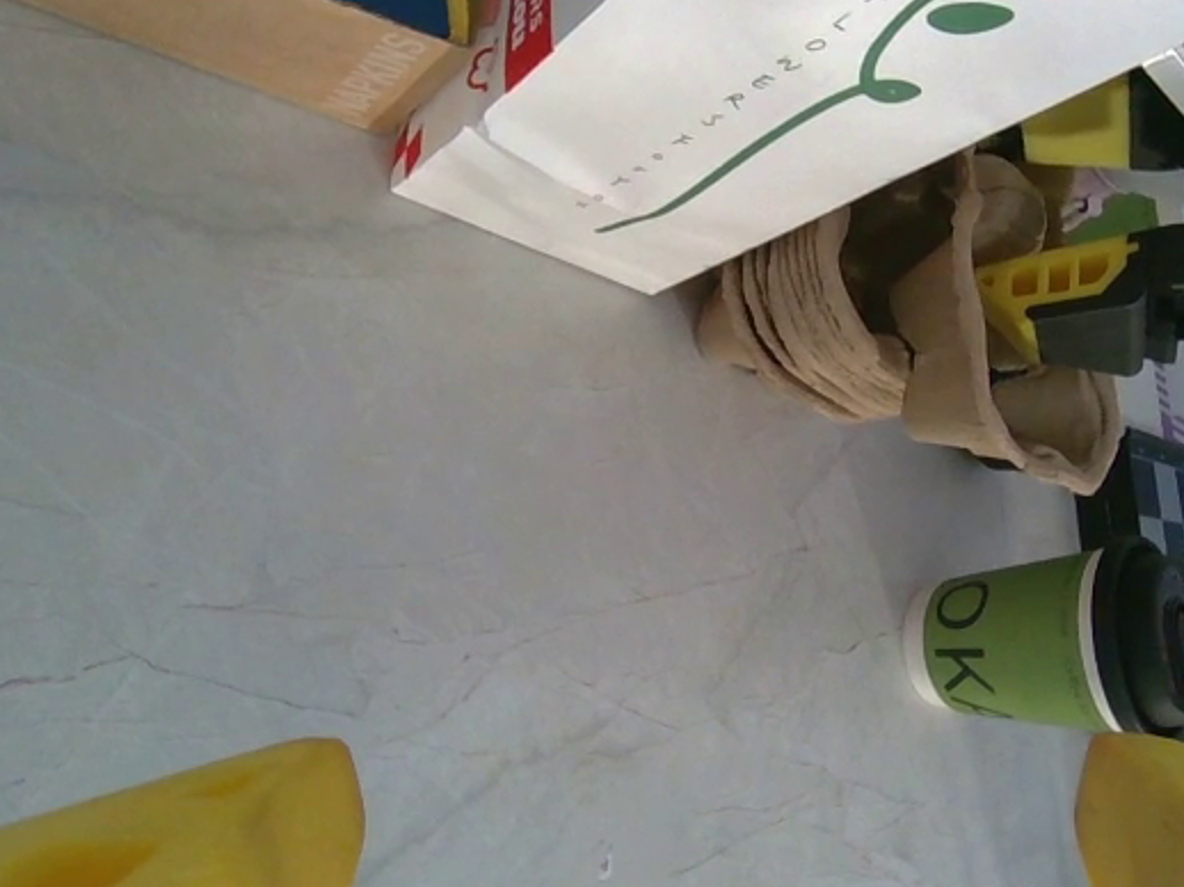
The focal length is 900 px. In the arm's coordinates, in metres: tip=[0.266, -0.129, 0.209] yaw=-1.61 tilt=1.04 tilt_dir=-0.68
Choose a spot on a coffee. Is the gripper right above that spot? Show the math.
Coffee: at (1066, 636)
Where the gripper would land: (168, 756)
Gap right in the picture ~ 0.303 m
Gap up in the picture ~ 0.042 m
Picture right, in the arm's axes = (cos(yaw), sin(yaw)) = (cos(-1.61), sin(-1.61)) = (-0.039, -0.999)
Picture up, in the arm's axes = (-sin(yaw), cos(yaw)) = (0.999, -0.039)
Move = gap right * picture right + gap up * picture up = 0.303 * (-0.039, -0.999) + 0.042 * (0.999, -0.039) = (0.030, -0.304) m
Goal = tip + move = (0.266, -0.129) + (0.030, -0.304) = (0.296, -0.433) m
Distance to move = sqrt(0.030**2 + (-0.304)**2) = 0.305 m
Lined up (within 0.02 m)? 0.305 >= 0.02, so no
